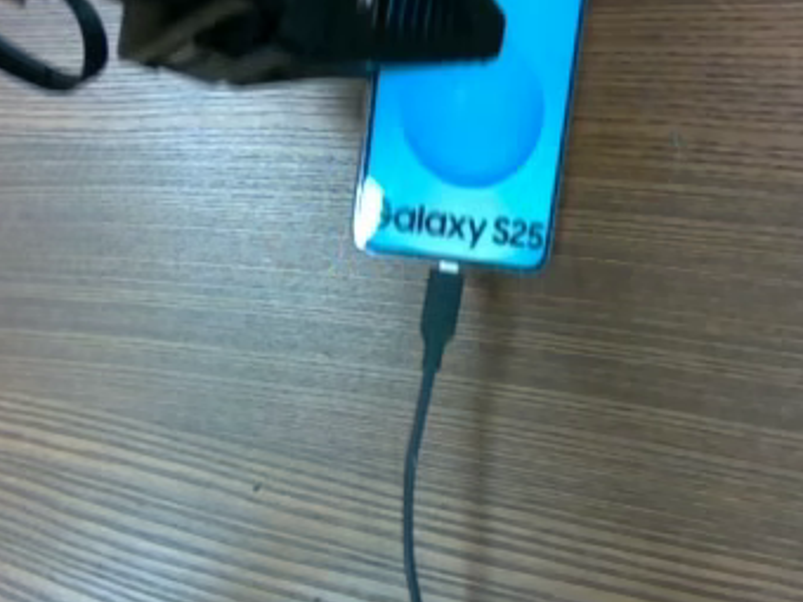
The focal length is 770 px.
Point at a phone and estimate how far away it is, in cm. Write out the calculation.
Location: (468, 121)
Edges: (375, 100), (566, 127)
Apparent size = √((566 − 375)² + (127 − 100)²) = 193 px
Physical size ≈ 6.6 cm
Distance from the camera = focal length × physical size ÷ apparent size = 770 × 6.6 ÷ 193 = 26.3 cm
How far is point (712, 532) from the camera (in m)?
0.265
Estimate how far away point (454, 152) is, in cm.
26.2
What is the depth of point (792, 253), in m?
0.248
